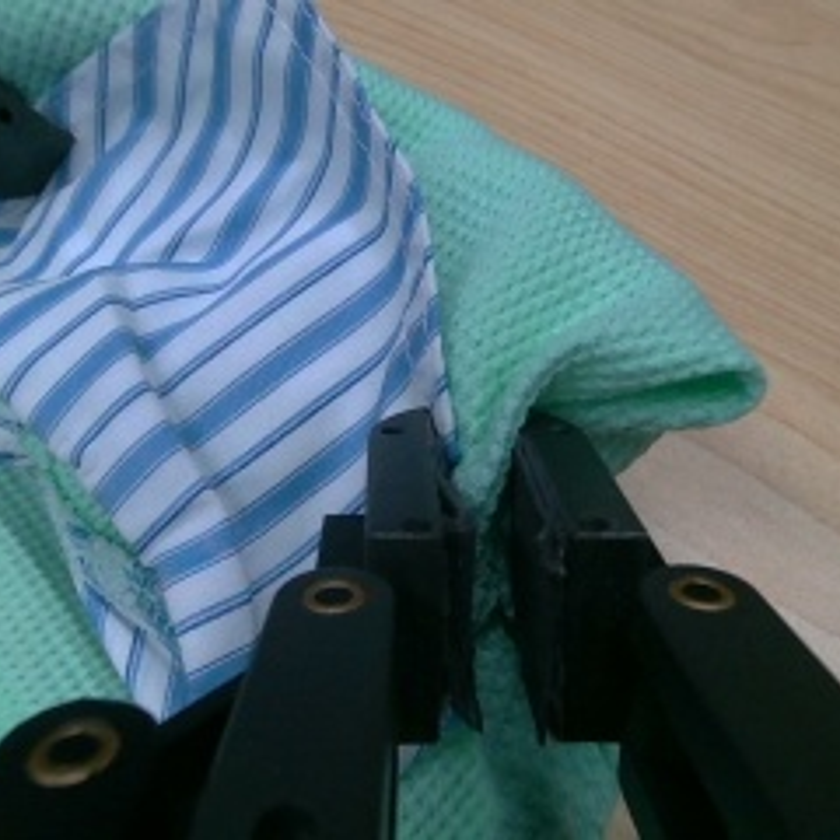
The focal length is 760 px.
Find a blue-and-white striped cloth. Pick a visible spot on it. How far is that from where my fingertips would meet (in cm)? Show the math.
Where the fingertips would meet: pixel (464, 463), depth ≈ 11.2 cm
Blue-and-white striped cloth: pixel (166, 323), depth ≈ 11.2 cm
Ahead = object depth - fingertip depth = 11.2 - 11.2 = 0.0 cm
Right of the fingertips ≈ -4.4 cm
Down from the fingertips ≈ -2.1 cm
Total distance = sqrt(ahead^2 + right^2 + down^2) = sqrt(0.0^2 + (-4.4)^2 + (-2.1)^2) = 4.9 cm
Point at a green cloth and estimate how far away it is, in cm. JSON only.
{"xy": [582, 334], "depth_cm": 8.9}
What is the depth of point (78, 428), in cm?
9.8
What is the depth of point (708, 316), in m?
0.091
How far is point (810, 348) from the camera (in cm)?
15.5
